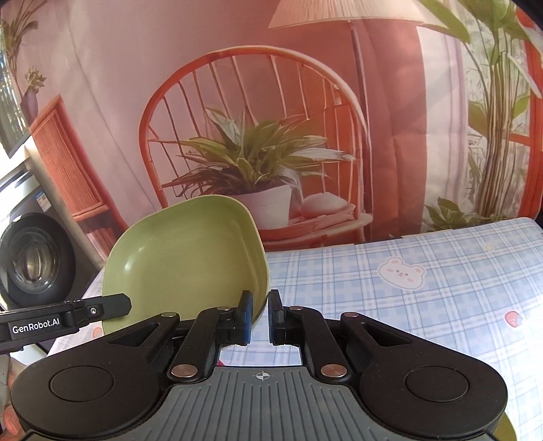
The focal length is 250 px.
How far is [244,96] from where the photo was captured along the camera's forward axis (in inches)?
13.76

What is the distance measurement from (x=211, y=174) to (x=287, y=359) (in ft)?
1.101

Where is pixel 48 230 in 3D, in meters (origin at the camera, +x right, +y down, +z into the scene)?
(-1.087, -0.033, 0.959)

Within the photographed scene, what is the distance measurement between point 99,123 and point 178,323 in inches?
19.48

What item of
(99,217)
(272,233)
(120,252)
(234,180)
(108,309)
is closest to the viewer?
(108,309)

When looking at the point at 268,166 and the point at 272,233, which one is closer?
the point at 268,166

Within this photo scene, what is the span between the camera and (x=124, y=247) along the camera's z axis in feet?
0.671

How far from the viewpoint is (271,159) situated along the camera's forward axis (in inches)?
16.33

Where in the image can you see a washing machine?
(31,265)

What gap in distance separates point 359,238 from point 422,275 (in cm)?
22.4

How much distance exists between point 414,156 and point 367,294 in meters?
0.269

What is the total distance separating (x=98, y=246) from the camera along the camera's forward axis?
0.614 meters

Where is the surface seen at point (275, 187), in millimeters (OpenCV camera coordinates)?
(27, -88, 449)

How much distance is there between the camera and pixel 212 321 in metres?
0.086

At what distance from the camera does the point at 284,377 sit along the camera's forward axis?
0.179ft

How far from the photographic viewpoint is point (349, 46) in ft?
0.904

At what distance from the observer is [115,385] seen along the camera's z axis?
4.5 cm

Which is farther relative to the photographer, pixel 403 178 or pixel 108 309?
pixel 403 178
